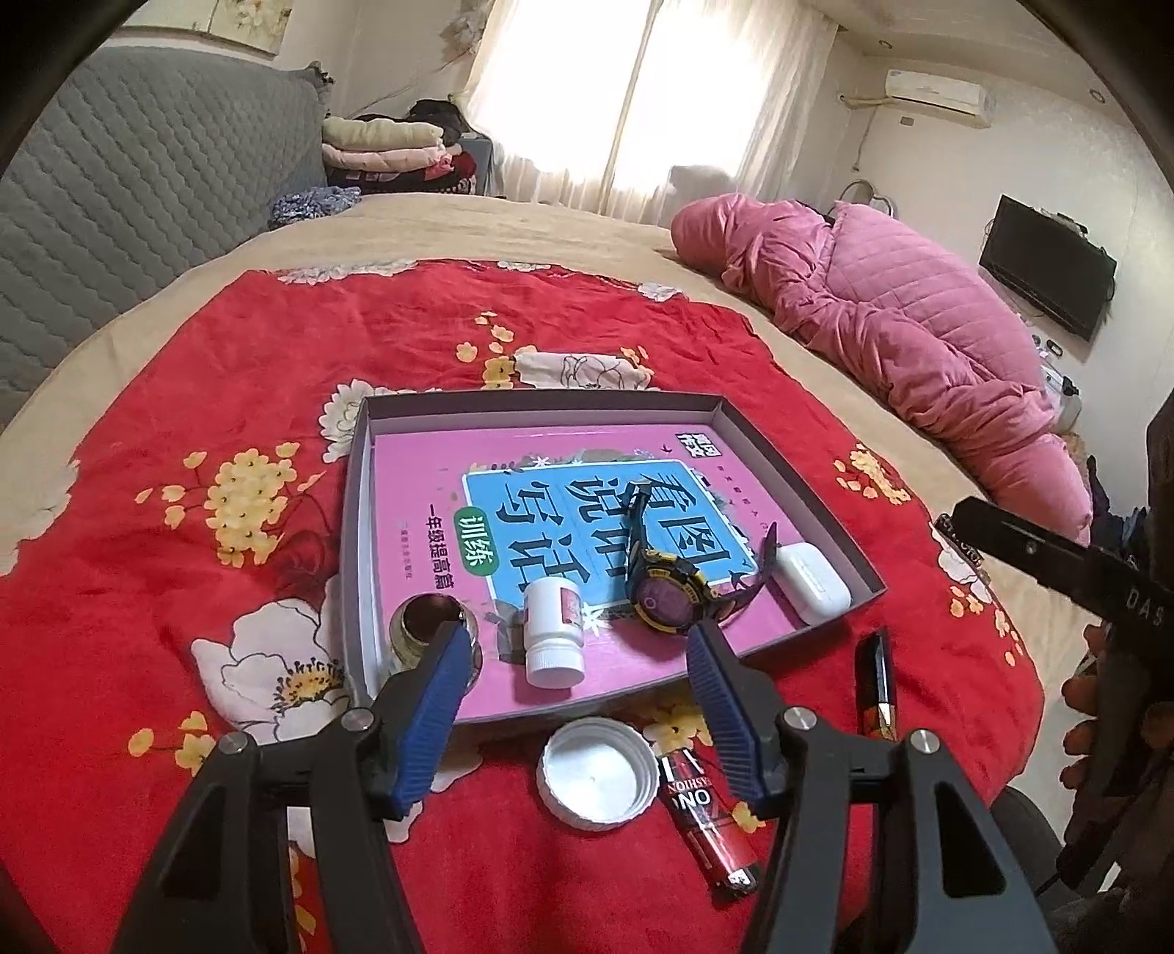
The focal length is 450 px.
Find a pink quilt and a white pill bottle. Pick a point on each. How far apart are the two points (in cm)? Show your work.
Pink quilt: pixel (862, 289), depth: about 74.1 cm
White pill bottle: pixel (552, 604), depth: about 19.6 cm
Difference across the image: about 80.7 cm
Depth difference = 74.1 - 19.6 = 54.5 cm
Distance = sqrt(difference across the image^2 + depth difference^2) = sqrt(80.7^2 + 54.5^2) = 97.4 cm
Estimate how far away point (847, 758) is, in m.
0.06
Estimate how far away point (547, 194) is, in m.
2.23
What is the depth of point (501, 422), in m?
0.33
